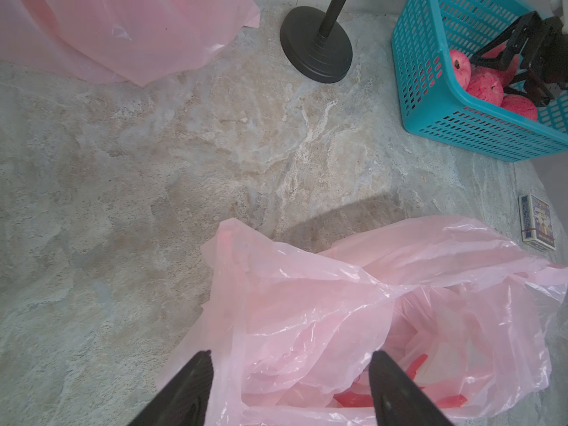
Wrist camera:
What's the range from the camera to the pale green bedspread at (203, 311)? Not in view.
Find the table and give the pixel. (109, 185)
